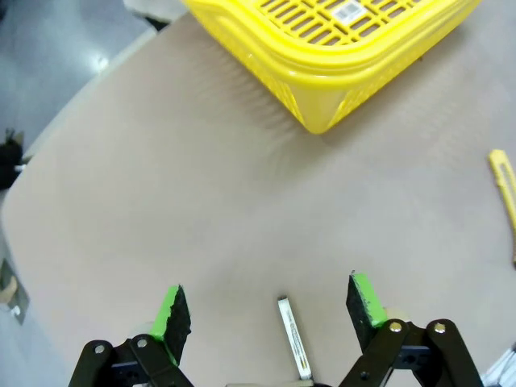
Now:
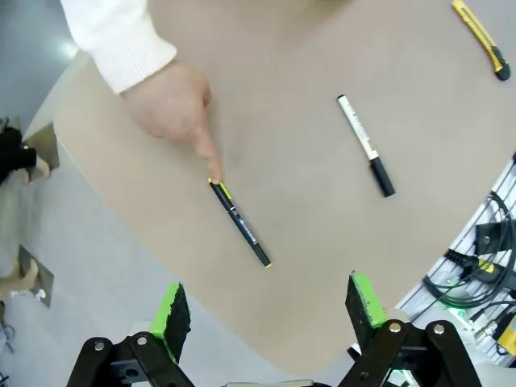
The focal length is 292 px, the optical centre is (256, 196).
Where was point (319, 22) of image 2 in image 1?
[284, 180]
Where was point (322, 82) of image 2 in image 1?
[265, 274]
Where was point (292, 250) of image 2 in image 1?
out of view
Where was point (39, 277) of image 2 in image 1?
[17, 295]
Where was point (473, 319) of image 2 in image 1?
out of view
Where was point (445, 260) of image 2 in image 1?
out of view
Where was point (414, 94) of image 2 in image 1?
[390, 303]
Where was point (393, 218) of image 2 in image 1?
out of view
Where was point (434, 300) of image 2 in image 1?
out of view
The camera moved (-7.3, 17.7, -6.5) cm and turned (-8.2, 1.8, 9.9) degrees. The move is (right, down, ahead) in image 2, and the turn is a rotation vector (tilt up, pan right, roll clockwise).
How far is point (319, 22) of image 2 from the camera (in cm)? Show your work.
In image 1: (284, 180)
Lens distortion: too large to triangulate
Depth by eye ≈ 34.1 cm
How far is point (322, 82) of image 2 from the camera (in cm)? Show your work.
In image 1: (265, 274)
Lens distortion: too large to triangulate
Depth by eye ≈ 34.5 cm
